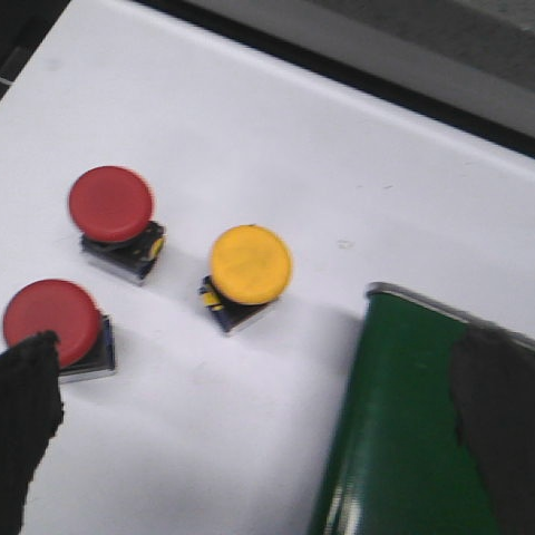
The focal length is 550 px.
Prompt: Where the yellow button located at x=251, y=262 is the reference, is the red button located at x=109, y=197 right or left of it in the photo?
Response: left

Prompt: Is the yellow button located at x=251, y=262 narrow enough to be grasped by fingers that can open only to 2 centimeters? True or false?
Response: false

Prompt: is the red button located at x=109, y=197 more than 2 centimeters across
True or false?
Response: true

